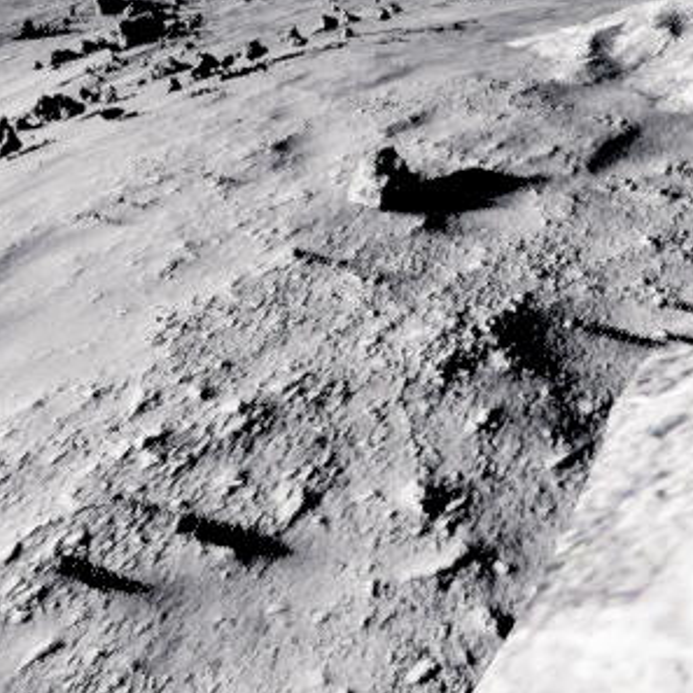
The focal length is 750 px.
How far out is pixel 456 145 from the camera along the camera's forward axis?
16.5ft

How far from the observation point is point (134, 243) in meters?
4.77

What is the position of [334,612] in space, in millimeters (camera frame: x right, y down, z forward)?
(-21, 617, 1698)

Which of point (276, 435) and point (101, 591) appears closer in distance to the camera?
point (101, 591)

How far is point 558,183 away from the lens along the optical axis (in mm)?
3968

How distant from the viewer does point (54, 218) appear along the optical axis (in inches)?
235

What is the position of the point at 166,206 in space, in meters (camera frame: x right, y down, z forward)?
(-1.21, -0.95, 5.40)

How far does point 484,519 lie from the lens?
1850 millimetres

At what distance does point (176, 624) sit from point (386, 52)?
9406 millimetres

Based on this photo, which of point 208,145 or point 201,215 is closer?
point 201,215

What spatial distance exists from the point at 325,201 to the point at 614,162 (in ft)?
5.50

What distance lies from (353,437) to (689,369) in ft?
3.35

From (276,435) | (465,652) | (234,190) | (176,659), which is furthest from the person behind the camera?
(234,190)

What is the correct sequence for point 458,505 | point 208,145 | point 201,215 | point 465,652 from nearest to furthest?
point 465,652 < point 458,505 < point 201,215 < point 208,145

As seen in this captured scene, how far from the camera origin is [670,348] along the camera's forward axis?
2292mm

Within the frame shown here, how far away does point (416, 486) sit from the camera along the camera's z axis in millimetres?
2027

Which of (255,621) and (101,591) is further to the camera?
(101,591)

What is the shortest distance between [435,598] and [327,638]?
0.84 feet

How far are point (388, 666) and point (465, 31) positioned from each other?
11753mm

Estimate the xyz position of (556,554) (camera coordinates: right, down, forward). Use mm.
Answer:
(498, 490, 1683)

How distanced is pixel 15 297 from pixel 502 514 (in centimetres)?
350

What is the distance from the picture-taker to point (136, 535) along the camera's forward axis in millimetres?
2125

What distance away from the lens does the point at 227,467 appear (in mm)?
2313
